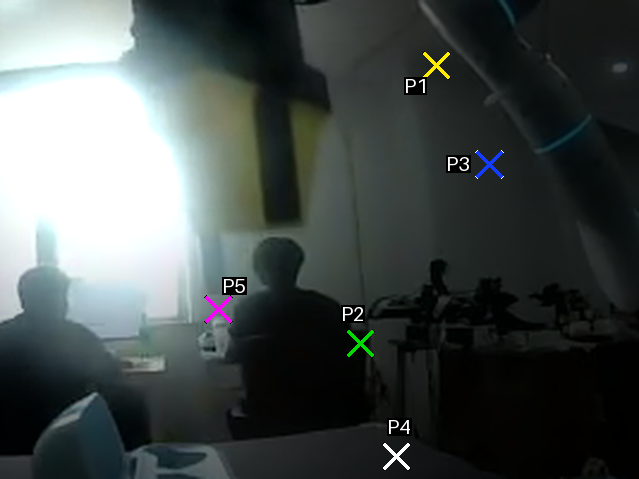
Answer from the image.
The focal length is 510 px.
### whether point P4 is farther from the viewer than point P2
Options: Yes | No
No

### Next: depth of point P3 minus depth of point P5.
0.5 m.

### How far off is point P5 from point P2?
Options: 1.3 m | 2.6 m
1.3 m

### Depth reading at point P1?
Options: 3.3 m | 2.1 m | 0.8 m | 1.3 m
3.3 m

